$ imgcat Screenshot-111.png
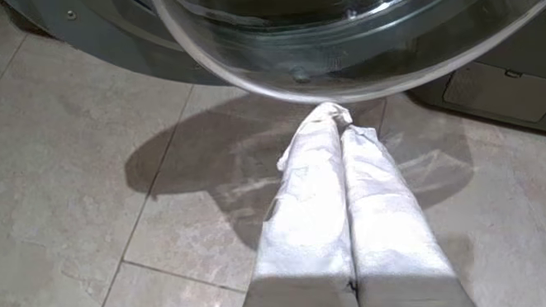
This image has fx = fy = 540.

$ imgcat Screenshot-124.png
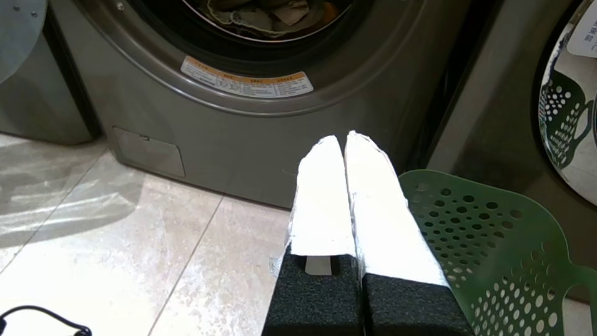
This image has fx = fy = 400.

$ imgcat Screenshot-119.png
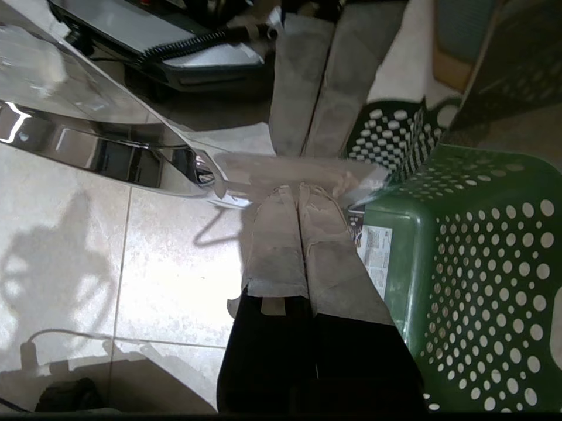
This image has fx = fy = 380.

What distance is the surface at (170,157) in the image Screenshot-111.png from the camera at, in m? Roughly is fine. ~0.94 m
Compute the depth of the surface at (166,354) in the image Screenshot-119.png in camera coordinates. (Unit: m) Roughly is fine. ~0.71 m
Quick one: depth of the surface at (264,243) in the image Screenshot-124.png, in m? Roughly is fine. ~0.91 m
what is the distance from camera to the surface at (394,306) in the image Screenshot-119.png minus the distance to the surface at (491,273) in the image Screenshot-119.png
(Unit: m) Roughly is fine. ~0.17 m
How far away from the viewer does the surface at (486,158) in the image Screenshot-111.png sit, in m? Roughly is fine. ~0.92 m
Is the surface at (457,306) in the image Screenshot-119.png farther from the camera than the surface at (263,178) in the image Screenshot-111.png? no
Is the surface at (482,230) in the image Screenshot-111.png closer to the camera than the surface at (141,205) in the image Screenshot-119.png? no
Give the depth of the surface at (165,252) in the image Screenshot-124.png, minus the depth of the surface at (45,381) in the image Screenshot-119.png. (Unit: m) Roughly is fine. 0.19 m
